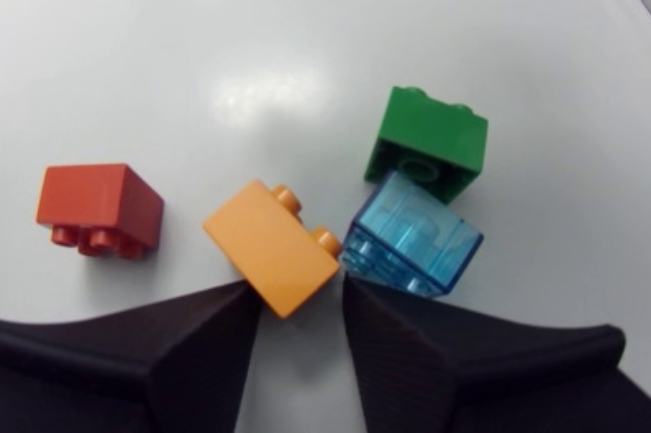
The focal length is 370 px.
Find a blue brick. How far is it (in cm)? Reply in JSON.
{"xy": [412, 240], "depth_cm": 9.1}
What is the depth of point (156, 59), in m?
0.151
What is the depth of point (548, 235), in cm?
11.9
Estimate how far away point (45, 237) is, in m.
0.122
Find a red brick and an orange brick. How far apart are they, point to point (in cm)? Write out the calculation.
Red brick: pixel (100, 207), depth: about 9.3 cm
Orange brick: pixel (273, 248), depth: about 9.2 cm
Difference across the image: about 5.0 cm
Depth difference = 9.3 - 9.2 = 0.1 cm
Straight-line distance = sqrt(difference across the image^2 + depth difference^2) = sqrt(5.0^2 + 0.1^2) = 5.0 cm
